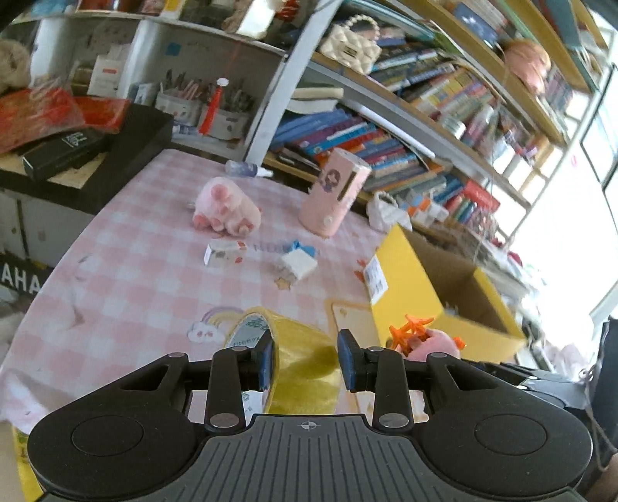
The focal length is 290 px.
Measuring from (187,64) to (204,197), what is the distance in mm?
641

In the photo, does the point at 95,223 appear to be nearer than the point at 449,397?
No

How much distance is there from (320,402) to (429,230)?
0.840m

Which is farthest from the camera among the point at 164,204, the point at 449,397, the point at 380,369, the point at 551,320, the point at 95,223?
the point at 551,320

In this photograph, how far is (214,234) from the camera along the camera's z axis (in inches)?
16.40

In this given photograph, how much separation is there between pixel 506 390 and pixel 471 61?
35.45 inches

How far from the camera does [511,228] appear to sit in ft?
2.988

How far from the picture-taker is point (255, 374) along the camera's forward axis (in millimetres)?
94

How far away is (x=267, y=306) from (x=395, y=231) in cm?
24.3

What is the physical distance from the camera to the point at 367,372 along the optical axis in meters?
0.096

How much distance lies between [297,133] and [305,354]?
2.242 ft

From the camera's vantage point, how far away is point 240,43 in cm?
66.0

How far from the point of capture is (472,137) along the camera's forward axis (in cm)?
69.4

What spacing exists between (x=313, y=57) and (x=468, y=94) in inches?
18.42

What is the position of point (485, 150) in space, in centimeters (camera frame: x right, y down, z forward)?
(51.6, -34.4, 68.7)

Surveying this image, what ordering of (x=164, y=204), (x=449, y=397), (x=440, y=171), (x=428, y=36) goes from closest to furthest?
(x=449, y=397) → (x=164, y=204) → (x=428, y=36) → (x=440, y=171)

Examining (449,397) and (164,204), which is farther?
(164,204)

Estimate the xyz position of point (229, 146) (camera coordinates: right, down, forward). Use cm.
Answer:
(-22.2, -33.0, 72.3)

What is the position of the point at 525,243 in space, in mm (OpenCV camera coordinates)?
(1237, -138, 1325)

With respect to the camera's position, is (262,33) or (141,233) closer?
(141,233)

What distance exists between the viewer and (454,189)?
84.8cm

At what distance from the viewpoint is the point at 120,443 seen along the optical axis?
0.145 feet

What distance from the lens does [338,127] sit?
2.262ft
